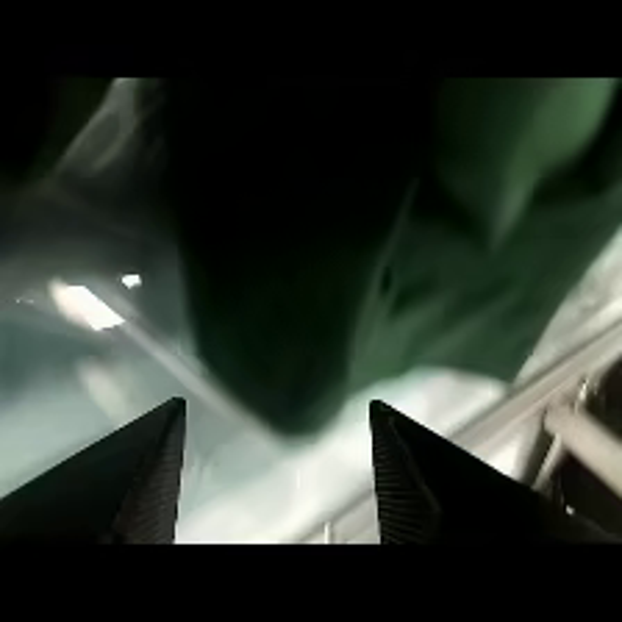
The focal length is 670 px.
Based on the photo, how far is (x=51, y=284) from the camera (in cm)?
14.7

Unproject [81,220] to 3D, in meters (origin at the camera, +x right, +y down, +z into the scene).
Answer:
(-0.045, -0.022, 0.144)

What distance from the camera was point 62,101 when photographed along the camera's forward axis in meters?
0.13

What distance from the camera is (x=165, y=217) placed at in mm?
159

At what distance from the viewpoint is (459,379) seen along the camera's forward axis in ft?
1.08

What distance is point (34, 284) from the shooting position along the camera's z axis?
144 mm

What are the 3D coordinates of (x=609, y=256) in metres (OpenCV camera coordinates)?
(0.188, -0.038, 0.393)

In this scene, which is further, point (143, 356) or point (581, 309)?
point (581, 309)

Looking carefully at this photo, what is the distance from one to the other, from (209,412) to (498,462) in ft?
0.95

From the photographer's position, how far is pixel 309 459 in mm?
265

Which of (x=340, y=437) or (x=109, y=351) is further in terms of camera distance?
(x=340, y=437)

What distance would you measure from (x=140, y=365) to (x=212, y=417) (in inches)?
1.59

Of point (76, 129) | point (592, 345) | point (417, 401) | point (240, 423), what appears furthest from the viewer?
point (592, 345)

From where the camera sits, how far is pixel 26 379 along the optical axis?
0.508 feet

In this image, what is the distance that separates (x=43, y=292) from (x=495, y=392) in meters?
0.29

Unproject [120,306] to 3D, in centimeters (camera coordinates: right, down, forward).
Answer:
(-4.1, -0.4, 16.3)

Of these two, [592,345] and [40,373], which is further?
[592,345]

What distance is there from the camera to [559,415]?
1.490 ft

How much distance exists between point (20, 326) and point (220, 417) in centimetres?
8.1

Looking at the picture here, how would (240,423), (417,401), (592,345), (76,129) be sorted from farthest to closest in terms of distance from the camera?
(592,345)
(417,401)
(240,423)
(76,129)

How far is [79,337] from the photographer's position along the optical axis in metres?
0.16

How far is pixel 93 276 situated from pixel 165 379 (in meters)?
0.04

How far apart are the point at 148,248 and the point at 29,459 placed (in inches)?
2.40
